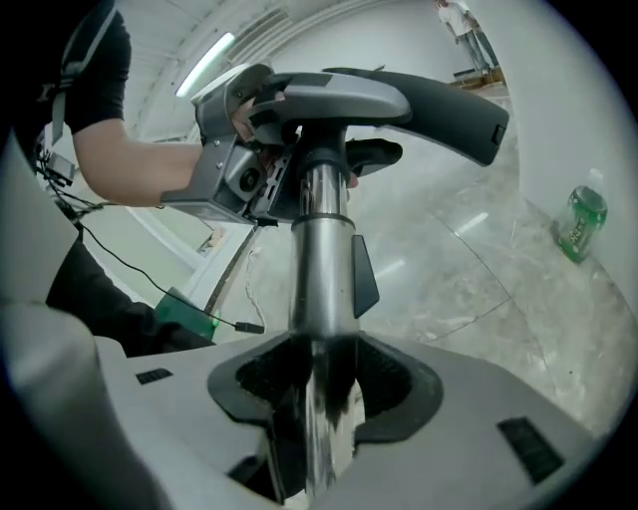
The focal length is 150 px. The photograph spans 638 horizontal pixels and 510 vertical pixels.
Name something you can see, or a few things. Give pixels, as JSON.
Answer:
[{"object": "nozzle", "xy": [420, 94]}, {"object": "green bottle", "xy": [581, 224]}, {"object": "shiny metal wand", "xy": [322, 249]}]

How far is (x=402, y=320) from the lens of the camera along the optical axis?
13.51 inches

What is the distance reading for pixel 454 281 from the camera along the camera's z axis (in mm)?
306

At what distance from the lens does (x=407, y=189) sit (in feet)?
2.148

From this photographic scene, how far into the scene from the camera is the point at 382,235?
0.585m

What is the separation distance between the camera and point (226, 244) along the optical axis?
2.312m

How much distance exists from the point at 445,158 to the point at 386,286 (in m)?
0.790

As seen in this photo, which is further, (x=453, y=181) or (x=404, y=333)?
(x=453, y=181)

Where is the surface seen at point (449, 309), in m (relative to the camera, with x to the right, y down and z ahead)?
(0.291, 0.127, 0.279)

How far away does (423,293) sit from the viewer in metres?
0.348

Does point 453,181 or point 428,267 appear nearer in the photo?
point 428,267

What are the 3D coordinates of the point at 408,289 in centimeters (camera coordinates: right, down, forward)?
(23.5, 9.6, 38.4)

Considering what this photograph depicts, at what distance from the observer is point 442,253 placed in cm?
37.0

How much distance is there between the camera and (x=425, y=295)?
34.1cm

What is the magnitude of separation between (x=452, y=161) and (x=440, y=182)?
0.205 m

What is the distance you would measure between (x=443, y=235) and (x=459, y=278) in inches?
6.20

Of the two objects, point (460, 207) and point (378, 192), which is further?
point (378, 192)

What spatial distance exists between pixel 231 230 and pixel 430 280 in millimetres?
2819
